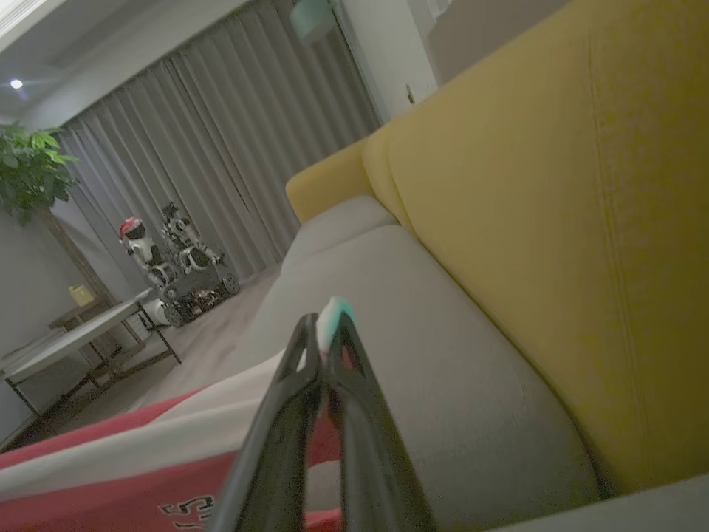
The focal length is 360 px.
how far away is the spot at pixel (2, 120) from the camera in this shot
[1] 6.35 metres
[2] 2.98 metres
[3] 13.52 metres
[2] 2.98 metres
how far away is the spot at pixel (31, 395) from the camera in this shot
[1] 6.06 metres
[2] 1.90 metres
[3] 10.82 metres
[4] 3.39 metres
[2] 1.90 metres
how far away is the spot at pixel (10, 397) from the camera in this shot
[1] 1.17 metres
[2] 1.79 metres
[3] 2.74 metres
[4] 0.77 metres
[2] 1.79 metres
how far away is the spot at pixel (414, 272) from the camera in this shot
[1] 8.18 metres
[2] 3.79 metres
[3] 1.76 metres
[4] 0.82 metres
[4] 0.82 metres
